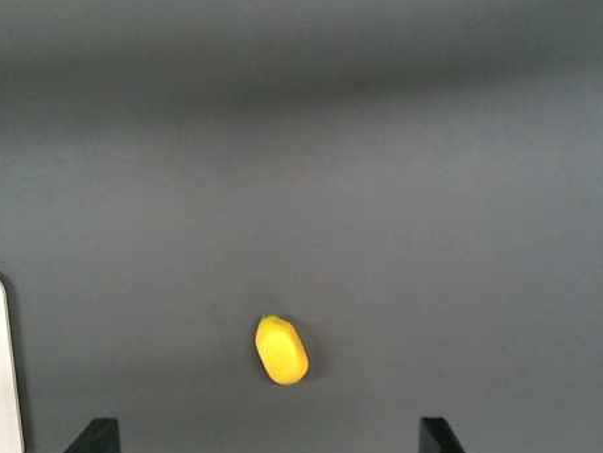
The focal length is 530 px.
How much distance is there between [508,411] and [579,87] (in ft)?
1.173

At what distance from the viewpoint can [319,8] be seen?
572 mm

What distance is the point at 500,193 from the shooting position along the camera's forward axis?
22.36 inches

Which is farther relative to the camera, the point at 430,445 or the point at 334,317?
the point at 334,317

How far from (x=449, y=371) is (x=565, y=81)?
1.097 feet

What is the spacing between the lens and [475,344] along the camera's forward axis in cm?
57.8

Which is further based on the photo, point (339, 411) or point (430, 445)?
point (339, 411)

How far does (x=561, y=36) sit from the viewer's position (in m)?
0.561

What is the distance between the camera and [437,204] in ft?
1.876

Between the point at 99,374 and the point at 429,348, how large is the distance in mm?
382

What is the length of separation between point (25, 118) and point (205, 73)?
0.211 metres

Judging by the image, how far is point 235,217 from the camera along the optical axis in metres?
0.585

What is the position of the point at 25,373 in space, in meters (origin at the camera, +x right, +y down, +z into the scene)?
(-0.327, 0.174, 0.616)

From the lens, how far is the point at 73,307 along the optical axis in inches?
23.79

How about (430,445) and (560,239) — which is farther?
(560,239)

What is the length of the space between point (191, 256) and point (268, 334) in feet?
0.416

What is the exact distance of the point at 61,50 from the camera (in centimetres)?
59.2

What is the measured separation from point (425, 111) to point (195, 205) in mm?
271

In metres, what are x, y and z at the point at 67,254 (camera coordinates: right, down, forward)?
(-0.269, 0.032, 0.602)

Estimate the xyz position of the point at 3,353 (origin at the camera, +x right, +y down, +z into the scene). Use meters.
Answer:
(-0.351, 0.150, 0.613)

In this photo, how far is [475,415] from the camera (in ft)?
1.911
